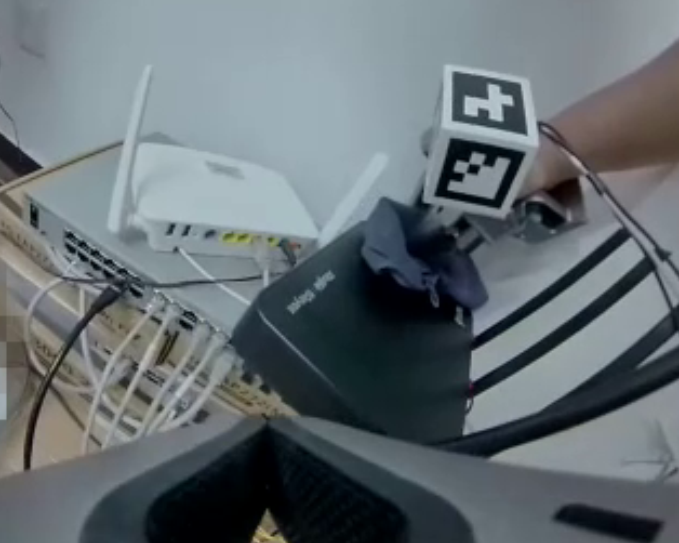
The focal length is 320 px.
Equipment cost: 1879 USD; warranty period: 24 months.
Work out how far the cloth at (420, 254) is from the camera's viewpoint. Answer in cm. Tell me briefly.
The cloth at (420, 254) lies at roughly 33.4cm from the camera.
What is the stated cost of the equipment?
1879 USD
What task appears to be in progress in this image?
A dark cloth is being used to wipe a black electronic device.
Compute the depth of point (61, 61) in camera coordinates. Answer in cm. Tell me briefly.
Point (61, 61) appears at a camera distance of 36.7cm.
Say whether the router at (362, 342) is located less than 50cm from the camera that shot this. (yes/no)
Yes
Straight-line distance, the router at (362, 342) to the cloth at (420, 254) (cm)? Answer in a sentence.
The router at (362, 342) and the cloth at (420, 254) sit about 13.8cm from each other.
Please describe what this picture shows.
The picture shows a white device with antennas on a grey network switch with many cables plugged in, beside a black box on which a dark cloth is held by a tool bearing a black-and-white marker cube, with an arm behind it.
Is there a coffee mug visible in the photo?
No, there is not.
